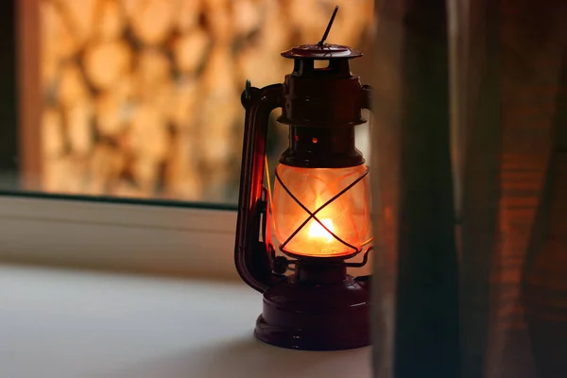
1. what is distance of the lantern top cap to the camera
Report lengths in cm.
103.8 centimetres, roughly.
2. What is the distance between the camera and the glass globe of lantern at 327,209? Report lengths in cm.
107.4 centimetres, roughly.
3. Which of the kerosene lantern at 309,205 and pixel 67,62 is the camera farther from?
Pixel 67,62, I'd say.
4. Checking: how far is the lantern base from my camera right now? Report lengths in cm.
Somewhere near 105.5 centimetres.
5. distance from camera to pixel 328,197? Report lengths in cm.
Depth: 107.4 centimetres.
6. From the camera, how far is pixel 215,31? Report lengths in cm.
Depth: 130.3 centimetres.
